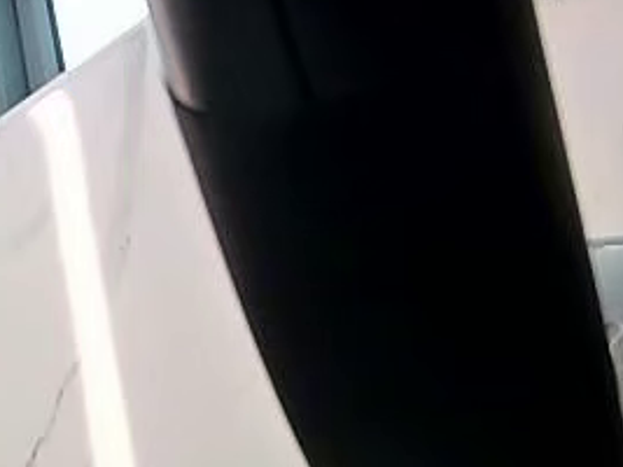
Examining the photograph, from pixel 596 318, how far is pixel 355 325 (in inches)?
0.81

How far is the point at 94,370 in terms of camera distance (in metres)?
0.70

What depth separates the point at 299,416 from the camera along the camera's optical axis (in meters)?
0.07

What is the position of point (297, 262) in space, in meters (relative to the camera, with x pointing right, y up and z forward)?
(-0.001, -0.002, 0.057)

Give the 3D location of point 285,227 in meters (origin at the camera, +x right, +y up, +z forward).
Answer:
(-0.002, 0.001, 0.056)

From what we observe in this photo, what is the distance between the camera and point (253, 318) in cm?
6.4

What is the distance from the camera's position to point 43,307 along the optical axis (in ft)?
2.44

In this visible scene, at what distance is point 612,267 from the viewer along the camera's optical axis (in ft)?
0.38

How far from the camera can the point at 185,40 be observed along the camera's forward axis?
0.170ft

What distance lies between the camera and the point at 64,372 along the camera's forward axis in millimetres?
721

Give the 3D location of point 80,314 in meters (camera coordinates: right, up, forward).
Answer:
(-0.230, -0.078, 0.719)

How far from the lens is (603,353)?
0.06 metres

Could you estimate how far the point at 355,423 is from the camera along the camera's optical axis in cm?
6.3
